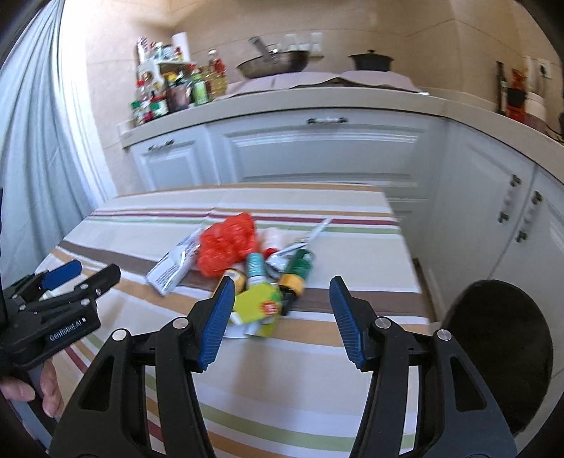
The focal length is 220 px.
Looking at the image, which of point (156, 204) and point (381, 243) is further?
point (156, 204)

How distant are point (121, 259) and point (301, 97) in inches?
23.15

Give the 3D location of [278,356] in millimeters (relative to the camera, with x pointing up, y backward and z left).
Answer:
(-103, -152, 4)

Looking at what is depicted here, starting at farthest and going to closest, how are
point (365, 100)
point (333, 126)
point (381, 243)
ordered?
point (333, 126) > point (365, 100) > point (381, 243)

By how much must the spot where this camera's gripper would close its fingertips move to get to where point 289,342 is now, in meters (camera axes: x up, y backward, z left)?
(-0.058, -0.032, -0.004)

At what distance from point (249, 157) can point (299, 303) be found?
596 mm

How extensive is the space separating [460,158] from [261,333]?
697 mm

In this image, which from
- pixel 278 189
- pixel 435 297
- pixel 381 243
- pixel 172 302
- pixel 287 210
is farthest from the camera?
pixel 435 297

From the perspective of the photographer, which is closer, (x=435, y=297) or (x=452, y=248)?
(x=452, y=248)

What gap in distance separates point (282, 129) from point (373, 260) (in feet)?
1.743

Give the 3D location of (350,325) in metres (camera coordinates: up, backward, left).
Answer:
(-0.040, -0.080, -0.028)

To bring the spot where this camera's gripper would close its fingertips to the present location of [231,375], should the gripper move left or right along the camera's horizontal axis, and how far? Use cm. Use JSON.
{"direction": "left", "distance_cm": 4.2}

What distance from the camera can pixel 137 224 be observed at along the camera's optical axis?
14.06 inches

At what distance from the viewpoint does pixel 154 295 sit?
213 mm

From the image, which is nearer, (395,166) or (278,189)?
(278,189)

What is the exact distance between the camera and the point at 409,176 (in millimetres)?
643

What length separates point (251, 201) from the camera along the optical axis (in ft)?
1.219

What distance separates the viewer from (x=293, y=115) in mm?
586

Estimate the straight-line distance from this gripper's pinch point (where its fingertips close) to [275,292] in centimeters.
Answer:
4.7

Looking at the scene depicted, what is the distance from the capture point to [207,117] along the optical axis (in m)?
0.603

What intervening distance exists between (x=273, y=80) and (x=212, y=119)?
271 mm

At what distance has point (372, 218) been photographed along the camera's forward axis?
11.42 inches

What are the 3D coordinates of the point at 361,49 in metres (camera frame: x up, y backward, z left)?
(0.926, -0.792, -0.409)

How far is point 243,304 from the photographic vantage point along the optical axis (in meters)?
0.153

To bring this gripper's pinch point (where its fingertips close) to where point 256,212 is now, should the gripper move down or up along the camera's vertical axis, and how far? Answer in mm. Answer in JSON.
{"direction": "up", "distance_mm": 60}

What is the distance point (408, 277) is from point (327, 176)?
21.56 inches

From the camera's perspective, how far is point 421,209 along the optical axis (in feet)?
2.315
